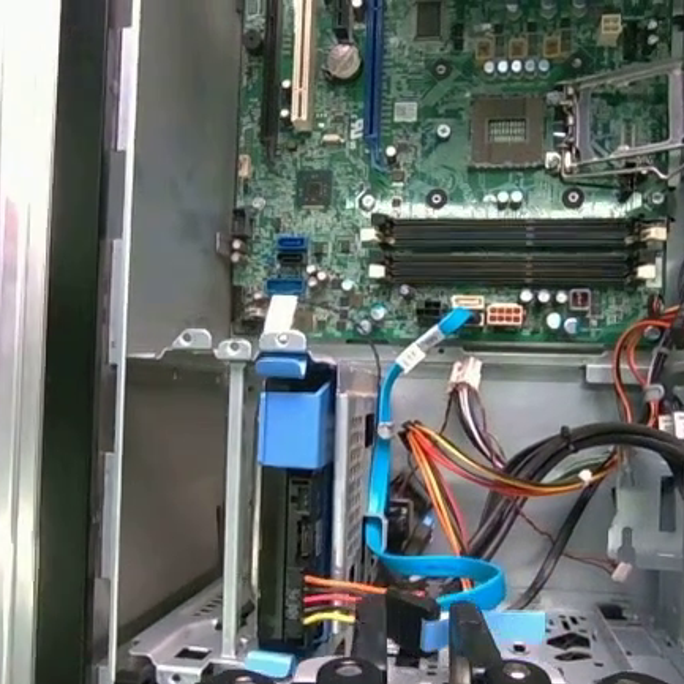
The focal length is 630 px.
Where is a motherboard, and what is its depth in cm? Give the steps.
Position in the image: (477, 157)
Opposite edges: (237, 172), (675, 172)
Apparent size = 675 − 237 = 438 px
True size ≈ 24.3 cm
Distance from the camera = focal length × true size ÷ apparent size = 630 × 24.3 ÷ 438 = 35.0 cm
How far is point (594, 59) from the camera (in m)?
0.343
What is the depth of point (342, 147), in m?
0.366
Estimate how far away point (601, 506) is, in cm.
35.5
